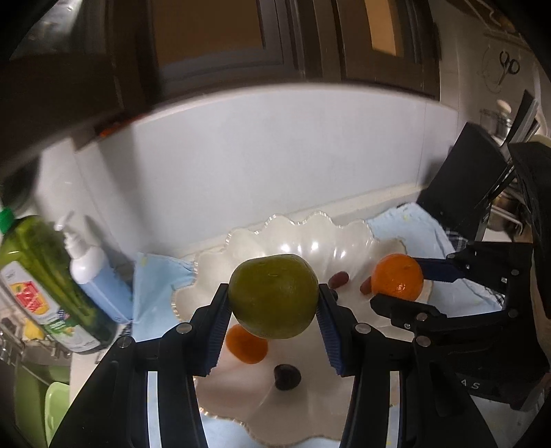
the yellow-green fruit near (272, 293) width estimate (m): 0.044
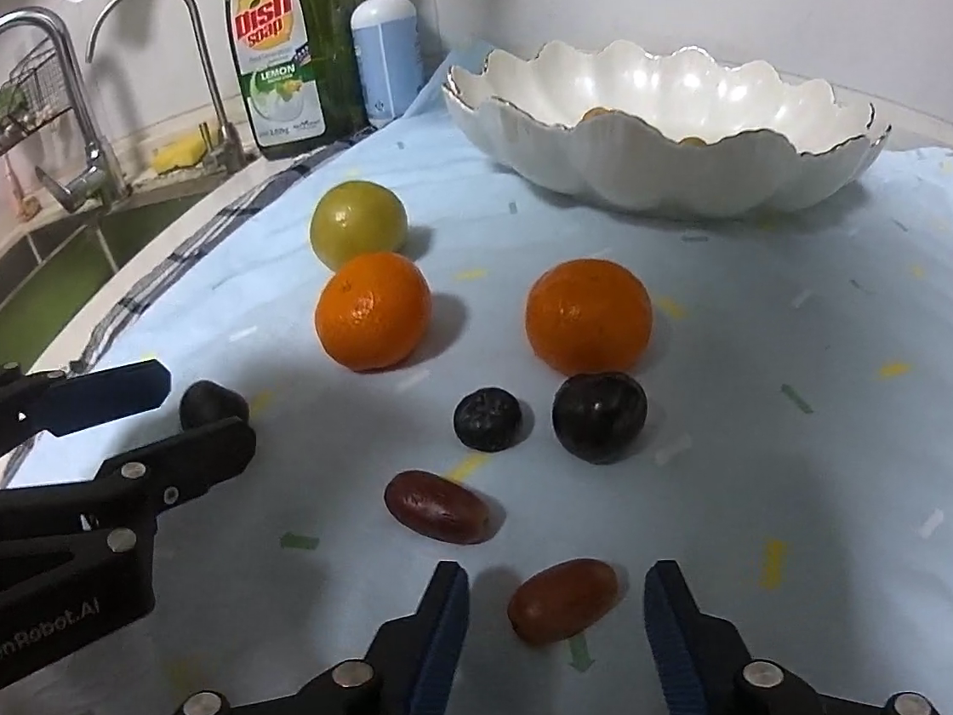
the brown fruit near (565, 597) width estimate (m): 0.018
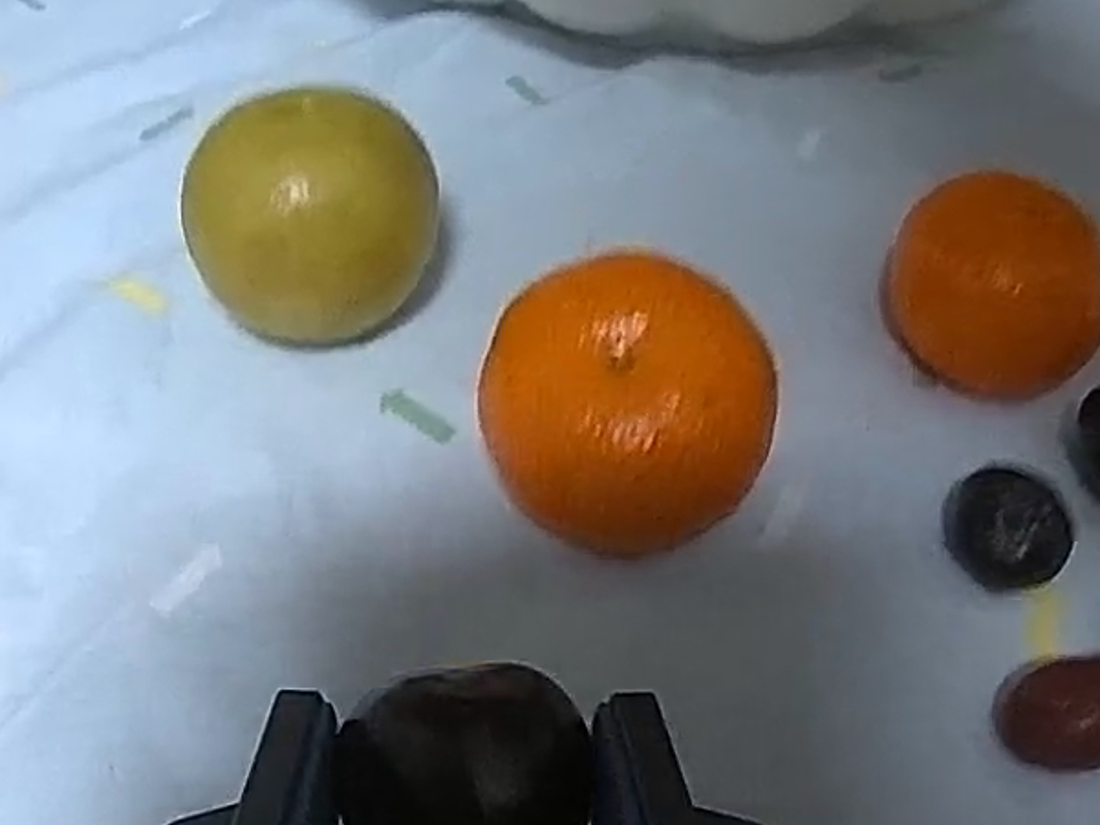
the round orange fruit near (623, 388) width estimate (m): 0.045
